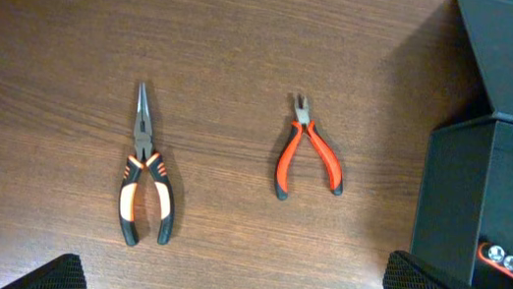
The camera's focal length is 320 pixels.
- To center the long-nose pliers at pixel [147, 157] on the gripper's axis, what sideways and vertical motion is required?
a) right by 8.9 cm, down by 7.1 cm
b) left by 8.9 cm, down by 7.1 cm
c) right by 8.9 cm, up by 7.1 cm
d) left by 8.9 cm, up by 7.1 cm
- b) left by 8.9 cm, down by 7.1 cm
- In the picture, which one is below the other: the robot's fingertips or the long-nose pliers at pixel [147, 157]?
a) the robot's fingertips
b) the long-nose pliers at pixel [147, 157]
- a) the robot's fingertips
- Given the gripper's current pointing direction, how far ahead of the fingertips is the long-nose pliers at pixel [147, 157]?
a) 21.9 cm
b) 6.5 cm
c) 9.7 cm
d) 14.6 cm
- a) 21.9 cm
